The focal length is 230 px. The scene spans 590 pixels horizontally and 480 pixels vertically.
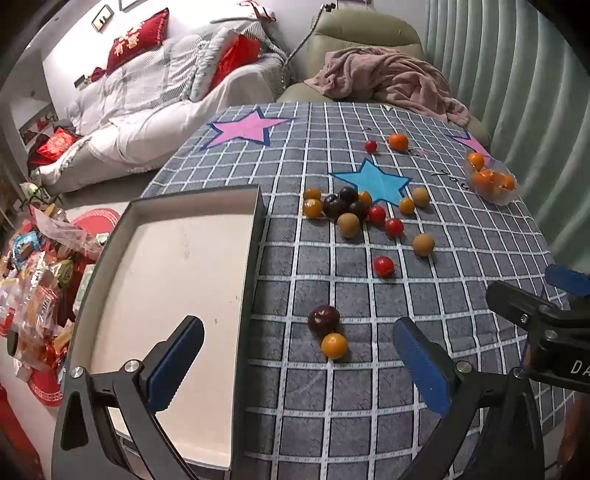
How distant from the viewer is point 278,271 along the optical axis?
229 mm

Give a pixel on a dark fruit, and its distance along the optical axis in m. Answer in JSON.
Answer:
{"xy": [323, 318], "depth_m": 0.178}

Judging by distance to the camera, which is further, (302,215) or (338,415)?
(302,215)

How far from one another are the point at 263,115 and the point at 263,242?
41.4cm

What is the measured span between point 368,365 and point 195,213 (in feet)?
0.892

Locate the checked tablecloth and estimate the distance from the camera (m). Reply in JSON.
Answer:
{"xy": [369, 388], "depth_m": 0.158}

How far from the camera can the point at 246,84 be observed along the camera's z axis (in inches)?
28.48

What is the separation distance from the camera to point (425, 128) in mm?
450

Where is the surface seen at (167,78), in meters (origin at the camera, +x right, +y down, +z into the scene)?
(-0.943, -1.261, 1.078)

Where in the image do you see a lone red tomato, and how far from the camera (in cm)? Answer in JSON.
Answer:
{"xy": [384, 266], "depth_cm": 21.2}

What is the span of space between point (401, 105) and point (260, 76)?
1.922 feet

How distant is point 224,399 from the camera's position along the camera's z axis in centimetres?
15.5

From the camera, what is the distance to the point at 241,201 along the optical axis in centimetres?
27.5

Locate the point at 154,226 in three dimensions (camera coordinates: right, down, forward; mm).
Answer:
(-202, -36, 274)

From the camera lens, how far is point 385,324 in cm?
19.0

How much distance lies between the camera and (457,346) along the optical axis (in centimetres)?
16.8

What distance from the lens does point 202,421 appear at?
5.56 inches

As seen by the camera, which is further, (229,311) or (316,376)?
(229,311)

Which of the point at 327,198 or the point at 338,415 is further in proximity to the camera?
the point at 327,198

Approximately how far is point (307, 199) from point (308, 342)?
0.161m
